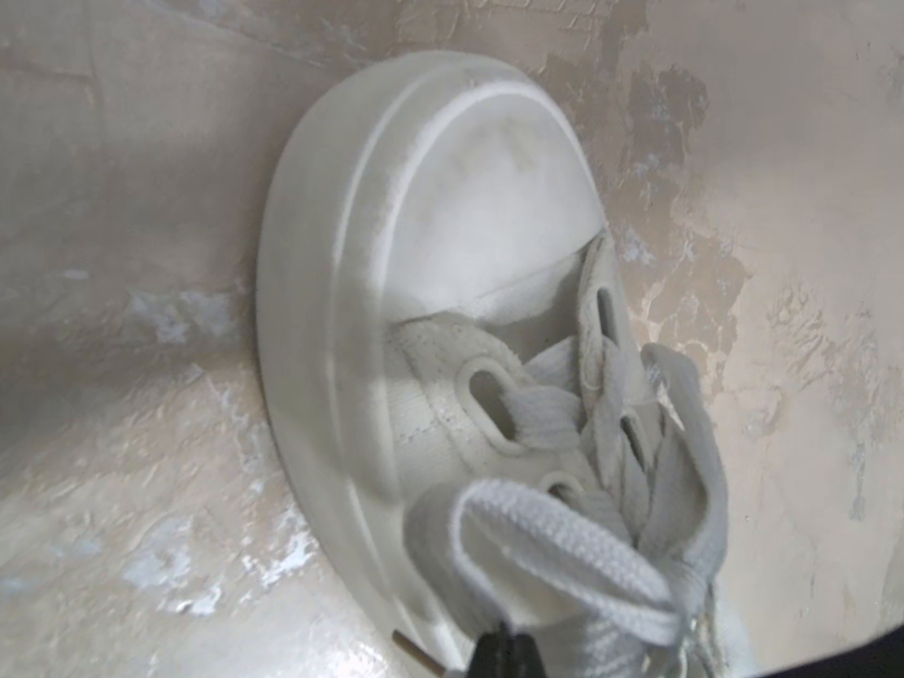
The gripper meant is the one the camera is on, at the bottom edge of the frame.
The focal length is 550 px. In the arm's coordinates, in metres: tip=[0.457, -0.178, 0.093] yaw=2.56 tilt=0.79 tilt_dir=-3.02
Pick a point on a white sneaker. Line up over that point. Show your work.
White sneaker: at (508, 491)
Going straight down, the gripper lands at: (387, 590)
Error right in the picture ≈ 0.001 m
Error up in the picture ≈ 0.028 m
Picture right, in the arm's axes = (cos(yaw), sin(yaw)) = (cos(2.56), sin(2.56)) = (-0.836, 0.549)
Picture up, in the arm's axes = (-sin(yaw), cos(yaw)) = (-0.549, -0.836)
Move = error right × picture right + error up × picture up = 0.001 × (-0.836, 0.549) + 0.028 × (-0.549, -0.836) = (-0.016, -0.023) m
New position = tip + move = (0.457, -0.178) + (-0.016, -0.023) = (0.441, -0.201) m
Length of the move = √((-0.016)² + (-0.023)²) = 0.028 m
Already lined up (within 0.02 m)? 0.028 ≥ 0.02, so no
